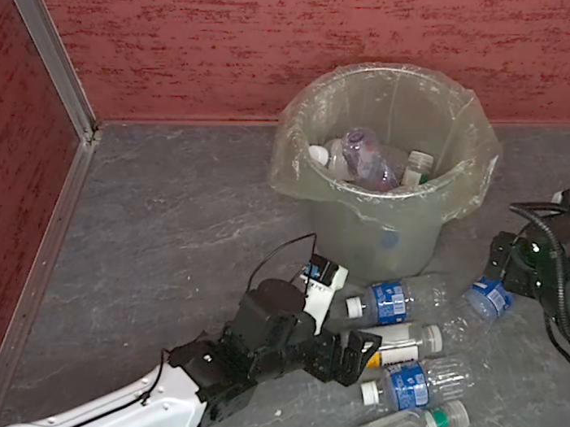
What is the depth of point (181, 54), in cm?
113.2
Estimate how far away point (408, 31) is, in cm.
108.8
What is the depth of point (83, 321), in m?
0.963
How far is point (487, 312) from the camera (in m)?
0.923
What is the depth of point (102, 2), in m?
1.051
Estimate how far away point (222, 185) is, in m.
1.143
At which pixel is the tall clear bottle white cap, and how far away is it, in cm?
(364, 159), 91.3 cm
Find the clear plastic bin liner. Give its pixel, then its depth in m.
(383, 136), 1.016 m
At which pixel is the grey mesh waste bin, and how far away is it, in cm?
(389, 154), 100.0 cm
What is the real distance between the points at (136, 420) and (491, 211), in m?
0.767
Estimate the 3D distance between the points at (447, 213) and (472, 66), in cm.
44.1
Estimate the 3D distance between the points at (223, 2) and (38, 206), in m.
0.515
